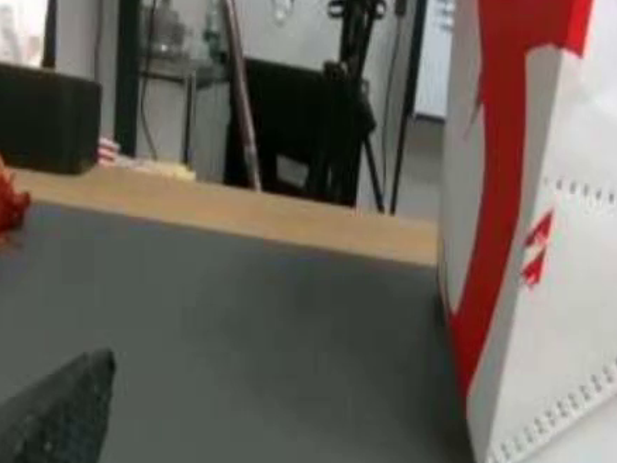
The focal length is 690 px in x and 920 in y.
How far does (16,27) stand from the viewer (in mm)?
768

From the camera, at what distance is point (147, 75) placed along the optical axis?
1.815 m

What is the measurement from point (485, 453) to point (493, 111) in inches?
4.39

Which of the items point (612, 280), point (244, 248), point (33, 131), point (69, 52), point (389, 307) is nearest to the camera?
point (612, 280)

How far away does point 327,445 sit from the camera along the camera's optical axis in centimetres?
27.6

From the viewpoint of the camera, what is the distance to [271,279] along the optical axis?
0.494 m

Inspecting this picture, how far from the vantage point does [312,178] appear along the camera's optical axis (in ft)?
8.121

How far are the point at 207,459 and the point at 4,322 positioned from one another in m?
0.159

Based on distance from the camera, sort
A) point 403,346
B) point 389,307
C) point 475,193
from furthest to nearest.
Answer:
point 389,307, point 403,346, point 475,193

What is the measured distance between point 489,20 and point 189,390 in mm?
185

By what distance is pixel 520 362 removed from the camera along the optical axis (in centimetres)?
24.2

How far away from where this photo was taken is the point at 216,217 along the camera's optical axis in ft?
2.219

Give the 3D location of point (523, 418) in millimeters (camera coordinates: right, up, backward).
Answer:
(78, -51, -243)

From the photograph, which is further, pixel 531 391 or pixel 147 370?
pixel 147 370

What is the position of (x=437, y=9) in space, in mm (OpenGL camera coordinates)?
(474, 602, -2594)

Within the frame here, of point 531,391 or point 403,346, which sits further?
point 403,346

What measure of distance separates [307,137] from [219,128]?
368 mm

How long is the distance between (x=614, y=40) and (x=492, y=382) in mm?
98

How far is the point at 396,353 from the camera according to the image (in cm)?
38.4

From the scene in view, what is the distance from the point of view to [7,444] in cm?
9.1

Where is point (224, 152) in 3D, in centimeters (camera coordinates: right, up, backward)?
(-32.9, 22.5, -279.5)

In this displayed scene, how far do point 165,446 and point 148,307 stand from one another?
15.0cm
